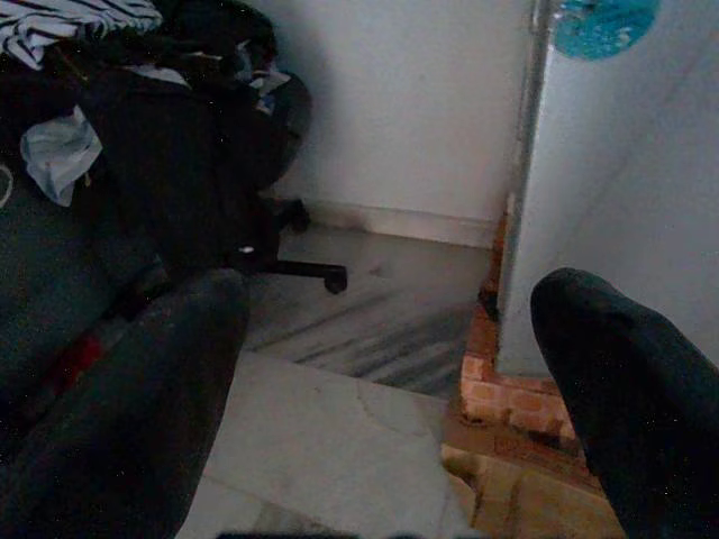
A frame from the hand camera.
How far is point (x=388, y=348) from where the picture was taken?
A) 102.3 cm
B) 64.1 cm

A

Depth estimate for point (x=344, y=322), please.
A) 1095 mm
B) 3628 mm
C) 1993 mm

A

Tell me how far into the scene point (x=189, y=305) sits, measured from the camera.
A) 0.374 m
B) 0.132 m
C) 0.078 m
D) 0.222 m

C

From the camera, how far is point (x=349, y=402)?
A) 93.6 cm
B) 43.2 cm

A

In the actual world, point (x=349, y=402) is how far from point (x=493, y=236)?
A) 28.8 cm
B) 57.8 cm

B

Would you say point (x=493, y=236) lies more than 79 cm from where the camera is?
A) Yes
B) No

A

